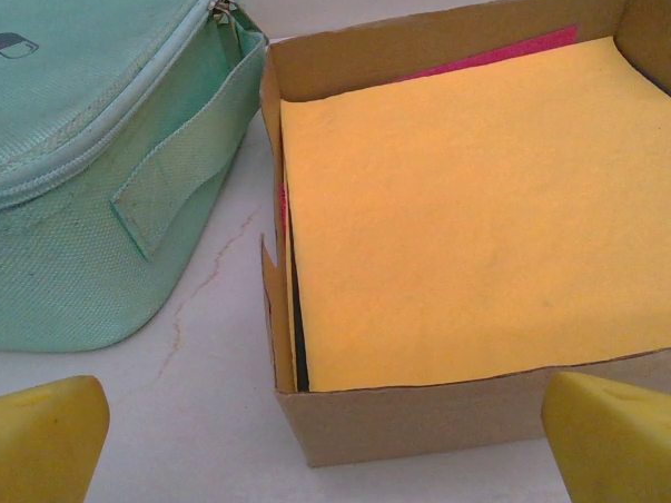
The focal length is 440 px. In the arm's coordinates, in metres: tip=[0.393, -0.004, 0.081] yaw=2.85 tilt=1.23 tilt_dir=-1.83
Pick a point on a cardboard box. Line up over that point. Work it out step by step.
Cardboard box: at (355, 425)
Going straight down, the gripper lands at: (345, 488)
Offset right in the image ≈ 0.006 m
Offset up in the image ≈ 0.006 m
Image right, in the arm's axes = (cos(yaw), sin(yaw)) = (cos(2.85), sin(2.85)) = (-0.958, 0.287)
Image up, in the arm's axes = (-sin(yaw), cos(yaw)) = (-0.287, -0.958)
Move = offset right · image right + offset up · image up = 0.006 · (-0.958, 0.287) + 0.006 · (-0.287, -0.958) = (-0.007, -0.004) m
New position = tip + move = (0.393, -0.004) + (-0.007, -0.004) = (0.386, -0.008) m
Length of the move = √((-0.007)² + (-0.004)²) = 0.008 m
Lined up already (within 0.02 m)? 0.008 < 0.02, so yes
